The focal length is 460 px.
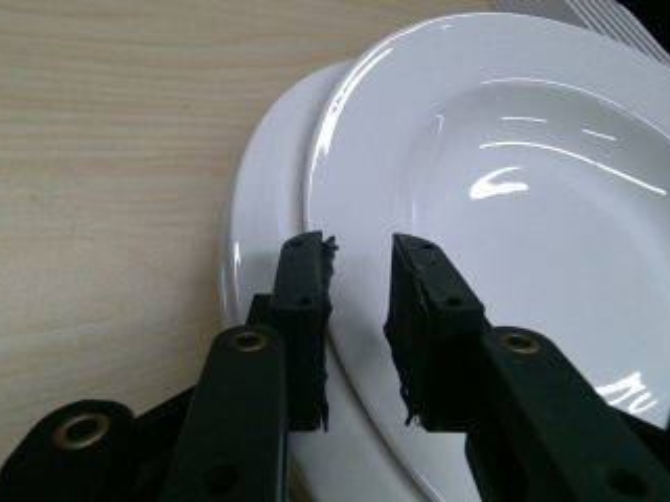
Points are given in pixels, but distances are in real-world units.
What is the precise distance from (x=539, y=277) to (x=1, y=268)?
7.34 inches

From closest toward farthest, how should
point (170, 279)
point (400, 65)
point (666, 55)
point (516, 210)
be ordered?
point (170, 279) < point (400, 65) < point (516, 210) < point (666, 55)

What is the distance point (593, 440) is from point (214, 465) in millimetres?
42

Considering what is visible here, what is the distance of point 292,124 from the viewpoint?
14.9 cm

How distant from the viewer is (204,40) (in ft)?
0.70

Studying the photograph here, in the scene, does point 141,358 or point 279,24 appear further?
point 279,24

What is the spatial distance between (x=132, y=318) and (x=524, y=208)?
0.511 feet

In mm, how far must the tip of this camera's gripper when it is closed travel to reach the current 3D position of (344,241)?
13

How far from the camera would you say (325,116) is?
14.3 centimetres

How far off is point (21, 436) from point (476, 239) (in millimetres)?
159

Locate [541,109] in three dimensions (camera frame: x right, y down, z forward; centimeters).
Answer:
(8.7, -5.9, 19.3)

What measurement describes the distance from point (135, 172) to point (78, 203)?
23 millimetres

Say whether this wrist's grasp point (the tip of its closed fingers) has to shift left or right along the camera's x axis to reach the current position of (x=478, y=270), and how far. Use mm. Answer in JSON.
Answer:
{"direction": "right", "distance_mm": 49}

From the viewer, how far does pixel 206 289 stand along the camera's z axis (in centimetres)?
15.1

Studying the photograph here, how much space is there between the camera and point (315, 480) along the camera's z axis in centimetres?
8.5

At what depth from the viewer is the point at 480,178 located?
0.611ft

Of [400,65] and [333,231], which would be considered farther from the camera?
[400,65]

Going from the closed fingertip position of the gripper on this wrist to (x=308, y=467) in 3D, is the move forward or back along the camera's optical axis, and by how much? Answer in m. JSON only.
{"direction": "back", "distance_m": 0.027}

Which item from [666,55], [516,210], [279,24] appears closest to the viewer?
[516,210]

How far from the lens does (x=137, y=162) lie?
0.16 meters

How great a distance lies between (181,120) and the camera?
18.2 centimetres

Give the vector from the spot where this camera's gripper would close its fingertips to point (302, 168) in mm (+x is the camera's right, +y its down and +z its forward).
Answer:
(-16, -32, 20)

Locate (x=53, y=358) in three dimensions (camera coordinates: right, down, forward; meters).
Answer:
(-0.077, 0.030, 0.122)

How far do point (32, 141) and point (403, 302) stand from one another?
0.14m

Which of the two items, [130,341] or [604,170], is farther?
[604,170]

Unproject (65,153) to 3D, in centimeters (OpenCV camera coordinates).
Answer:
(-9.3, -3.4, 15.4)

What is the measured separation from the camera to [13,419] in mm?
111
